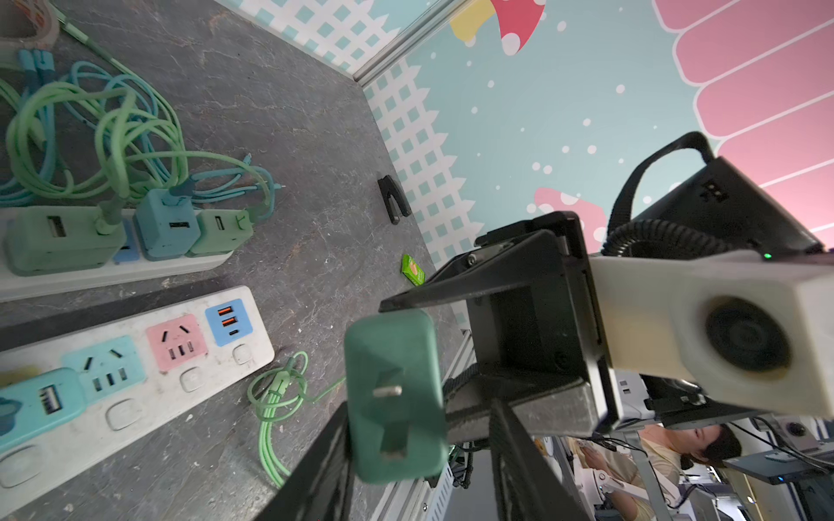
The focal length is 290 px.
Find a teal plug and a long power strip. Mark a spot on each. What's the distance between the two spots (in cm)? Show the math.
Teal plug: pixel (163, 218), depth ≈ 21.3 cm
Long power strip: pixel (152, 362), depth ≈ 21.4 cm
Difference in the image plane ≈ 10.0 cm
Depth difference = 21.4 - 21.3 = 0.1 cm
Straight-line distance = sqrt(difference in the image plane^2 + depth difference^2) = sqrt(10.0^2 + 0.1^2) = 10.0 cm
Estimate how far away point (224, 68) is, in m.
0.403
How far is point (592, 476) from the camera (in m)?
1.143
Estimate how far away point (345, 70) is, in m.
0.773
